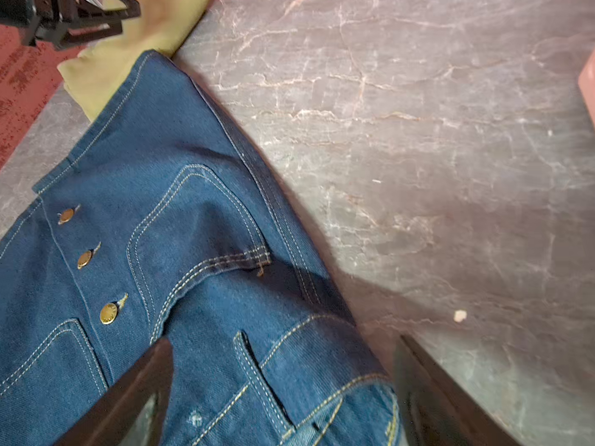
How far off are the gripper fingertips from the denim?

7.8 in

